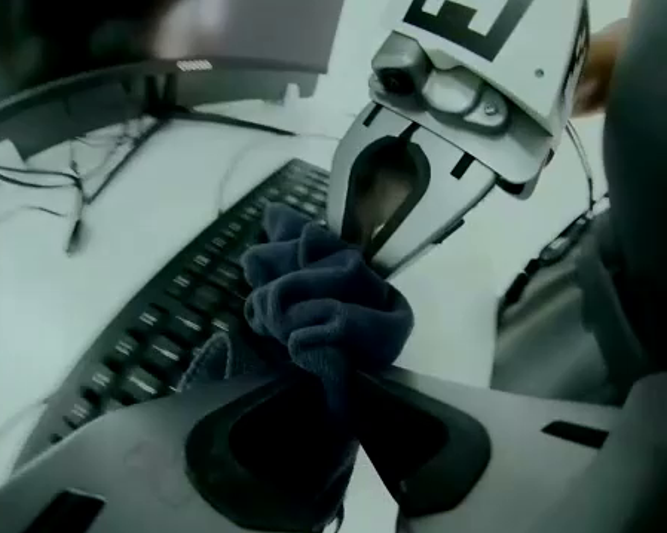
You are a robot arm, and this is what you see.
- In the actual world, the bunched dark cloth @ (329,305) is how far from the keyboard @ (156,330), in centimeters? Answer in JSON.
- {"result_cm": 9.2}
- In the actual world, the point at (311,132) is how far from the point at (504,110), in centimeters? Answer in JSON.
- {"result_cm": 40.1}
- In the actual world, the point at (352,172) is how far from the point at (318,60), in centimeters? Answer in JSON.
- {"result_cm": 40.7}
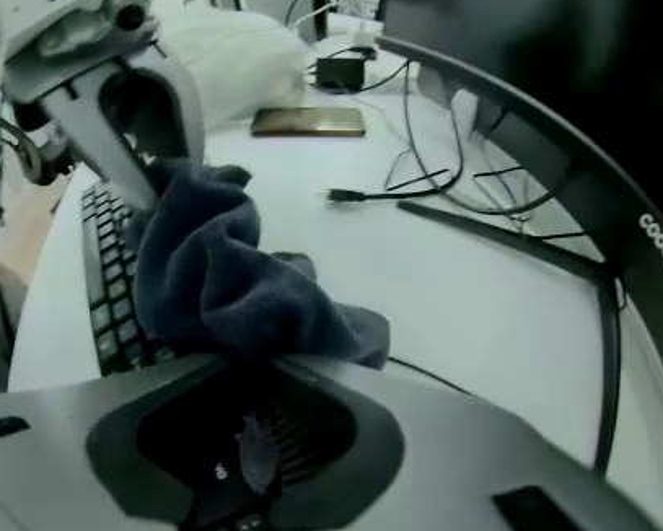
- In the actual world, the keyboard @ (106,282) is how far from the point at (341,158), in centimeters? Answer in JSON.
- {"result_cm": 27.1}
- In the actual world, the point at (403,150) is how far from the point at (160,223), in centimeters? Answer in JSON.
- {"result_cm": 28.5}
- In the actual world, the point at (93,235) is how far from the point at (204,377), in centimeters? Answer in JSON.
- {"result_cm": 21.0}
